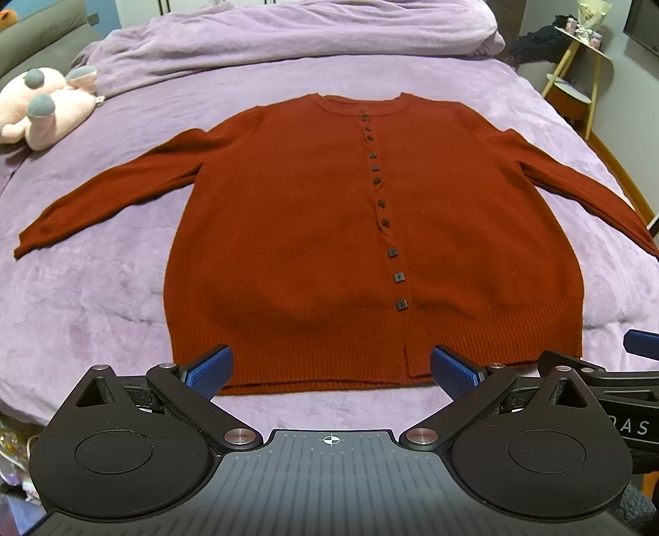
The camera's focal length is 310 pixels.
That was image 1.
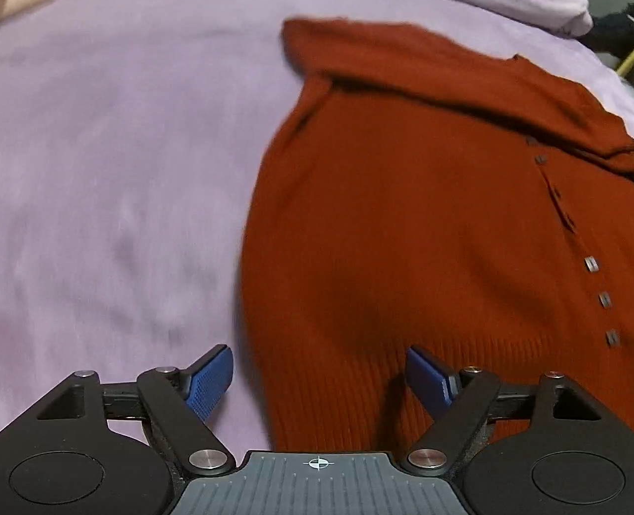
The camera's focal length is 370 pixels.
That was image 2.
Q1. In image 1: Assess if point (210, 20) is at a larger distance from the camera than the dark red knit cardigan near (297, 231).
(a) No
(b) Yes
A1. (b) Yes

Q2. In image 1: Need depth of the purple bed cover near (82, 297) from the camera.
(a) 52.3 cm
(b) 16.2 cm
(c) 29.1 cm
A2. (c) 29.1 cm

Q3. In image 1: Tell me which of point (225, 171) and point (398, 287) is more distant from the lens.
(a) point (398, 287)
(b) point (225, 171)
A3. (b) point (225, 171)

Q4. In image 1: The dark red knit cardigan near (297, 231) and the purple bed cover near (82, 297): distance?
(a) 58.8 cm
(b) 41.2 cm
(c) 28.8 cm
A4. (c) 28.8 cm

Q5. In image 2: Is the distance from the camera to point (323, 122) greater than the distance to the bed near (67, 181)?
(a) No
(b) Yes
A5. (b) Yes

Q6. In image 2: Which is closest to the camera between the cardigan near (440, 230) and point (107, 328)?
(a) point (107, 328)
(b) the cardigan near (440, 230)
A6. (a) point (107, 328)

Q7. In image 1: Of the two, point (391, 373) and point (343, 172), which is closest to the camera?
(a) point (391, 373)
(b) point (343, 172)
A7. (a) point (391, 373)

